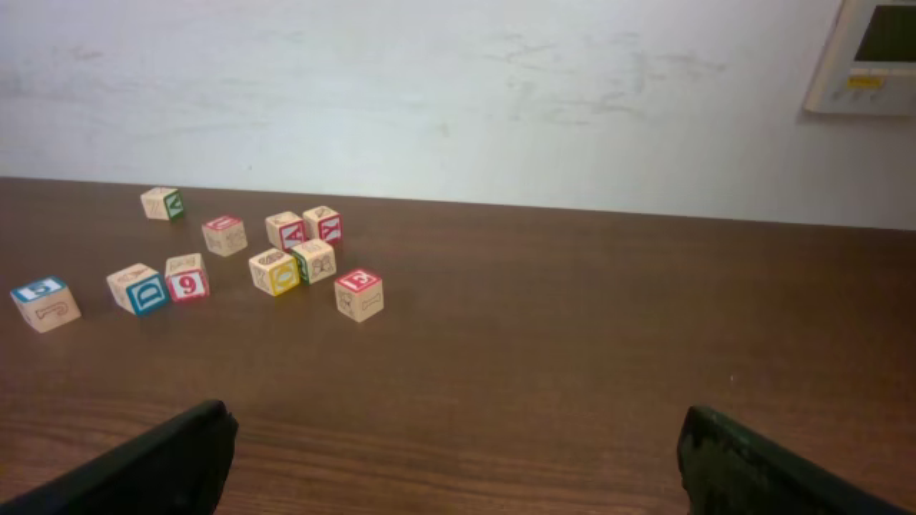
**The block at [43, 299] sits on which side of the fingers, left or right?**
left

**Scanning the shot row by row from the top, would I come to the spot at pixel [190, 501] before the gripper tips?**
no

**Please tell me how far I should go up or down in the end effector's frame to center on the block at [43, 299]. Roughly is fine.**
11 cm down

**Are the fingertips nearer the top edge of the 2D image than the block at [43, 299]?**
no

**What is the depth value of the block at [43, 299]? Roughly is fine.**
37 cm

